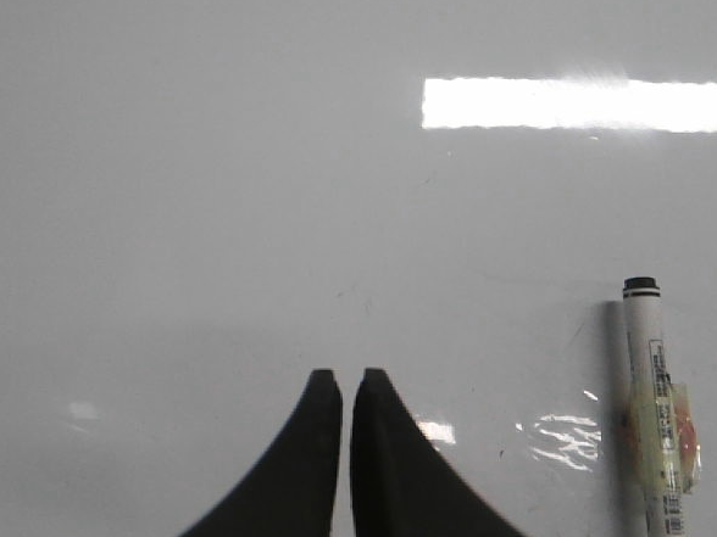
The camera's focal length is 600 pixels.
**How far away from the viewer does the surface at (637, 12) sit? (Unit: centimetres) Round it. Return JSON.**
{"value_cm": 32}

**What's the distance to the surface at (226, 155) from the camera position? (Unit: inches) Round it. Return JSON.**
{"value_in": 12}

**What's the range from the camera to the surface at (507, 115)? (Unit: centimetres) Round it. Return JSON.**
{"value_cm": 31}

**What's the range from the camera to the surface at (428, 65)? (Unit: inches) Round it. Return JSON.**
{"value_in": 12}

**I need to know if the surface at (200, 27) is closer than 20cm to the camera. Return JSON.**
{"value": false}

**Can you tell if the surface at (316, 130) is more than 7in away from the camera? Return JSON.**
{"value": true}

